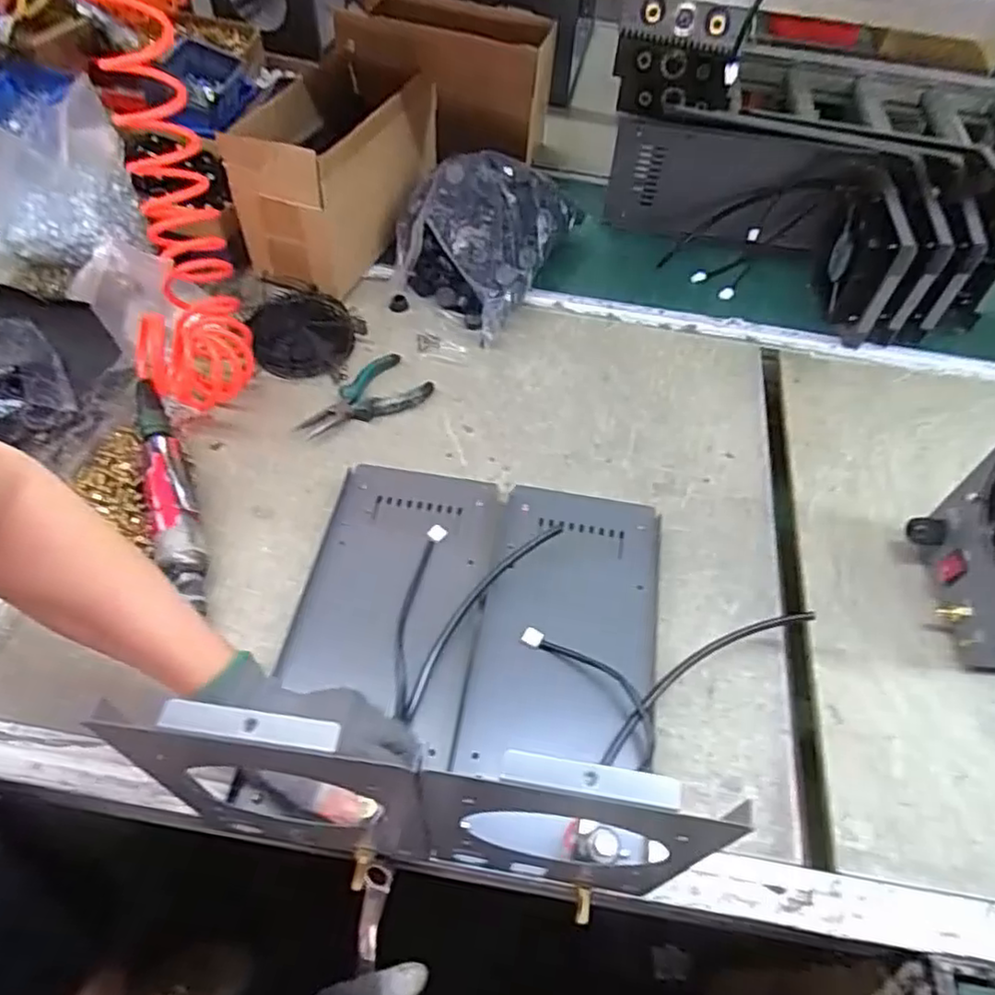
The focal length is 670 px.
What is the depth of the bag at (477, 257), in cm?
86.7
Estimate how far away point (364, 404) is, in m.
0.751
